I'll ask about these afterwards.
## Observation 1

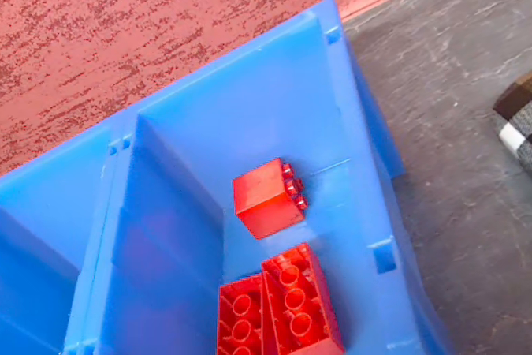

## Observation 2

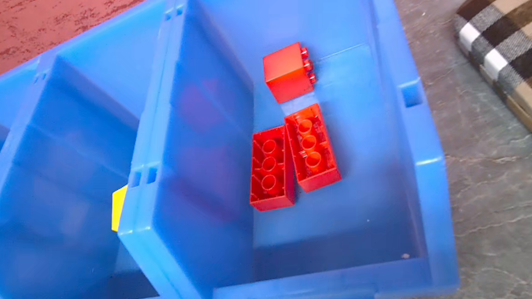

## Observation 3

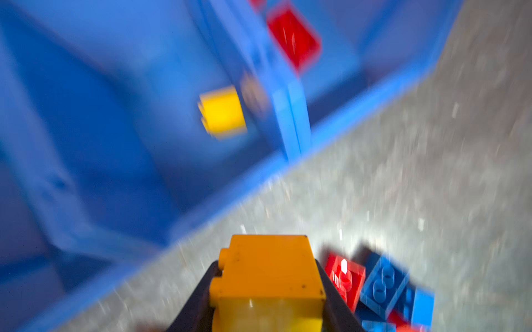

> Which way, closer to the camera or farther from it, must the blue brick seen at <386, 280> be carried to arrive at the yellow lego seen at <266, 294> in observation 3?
closer
